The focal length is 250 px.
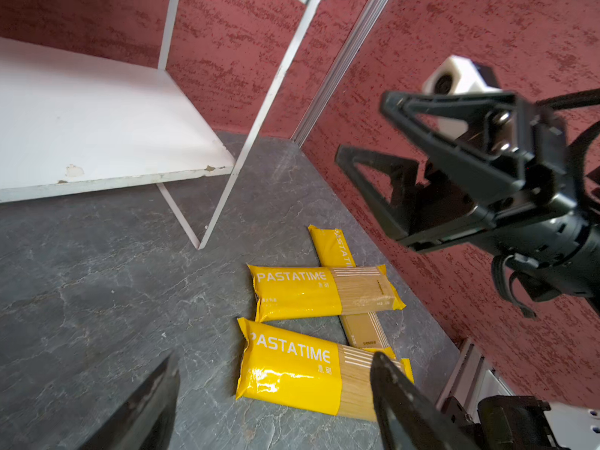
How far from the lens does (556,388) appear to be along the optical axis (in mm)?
576

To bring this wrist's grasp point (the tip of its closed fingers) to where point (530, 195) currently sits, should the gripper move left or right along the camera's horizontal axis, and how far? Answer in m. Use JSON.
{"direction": "right", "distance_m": 0.134}

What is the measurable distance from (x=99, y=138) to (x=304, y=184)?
0.536m

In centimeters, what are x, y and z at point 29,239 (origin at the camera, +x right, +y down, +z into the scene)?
(-32.2, 1.6, 26.8)

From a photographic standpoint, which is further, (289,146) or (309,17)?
(289,146)

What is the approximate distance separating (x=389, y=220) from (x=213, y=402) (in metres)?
0.267

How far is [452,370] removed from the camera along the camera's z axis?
1.829ft

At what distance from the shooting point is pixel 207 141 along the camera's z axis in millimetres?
298

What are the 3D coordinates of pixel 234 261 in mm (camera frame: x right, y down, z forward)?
(-112, 58, 419)

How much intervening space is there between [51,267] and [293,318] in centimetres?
32.0

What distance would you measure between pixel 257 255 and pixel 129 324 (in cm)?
22.1

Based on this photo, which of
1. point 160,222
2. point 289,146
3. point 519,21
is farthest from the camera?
point 289,146

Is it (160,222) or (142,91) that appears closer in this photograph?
(142,91)

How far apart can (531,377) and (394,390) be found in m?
0.745

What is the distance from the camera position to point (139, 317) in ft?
0.945

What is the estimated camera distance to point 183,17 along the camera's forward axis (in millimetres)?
446

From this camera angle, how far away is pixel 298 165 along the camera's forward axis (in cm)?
76.2

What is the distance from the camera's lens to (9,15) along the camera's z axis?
31.4 cm

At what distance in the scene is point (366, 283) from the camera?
0.492m

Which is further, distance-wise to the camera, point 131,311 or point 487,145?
point 131,311

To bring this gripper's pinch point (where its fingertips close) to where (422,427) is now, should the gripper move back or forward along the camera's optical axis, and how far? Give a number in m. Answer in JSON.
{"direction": "back", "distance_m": 0.027}

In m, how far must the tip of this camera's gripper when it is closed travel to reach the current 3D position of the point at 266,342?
0.260

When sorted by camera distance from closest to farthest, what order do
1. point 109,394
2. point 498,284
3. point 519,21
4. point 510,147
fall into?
point 510,147 < point 498,284 < point 109,394 < point 519,21

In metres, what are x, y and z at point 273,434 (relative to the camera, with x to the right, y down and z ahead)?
(-0.033, 0.230, 0.297)

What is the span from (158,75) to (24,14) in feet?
0.708

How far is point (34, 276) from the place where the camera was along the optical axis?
25.2cm

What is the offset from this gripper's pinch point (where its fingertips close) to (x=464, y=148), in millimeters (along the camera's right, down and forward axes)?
(97, -88, 50)
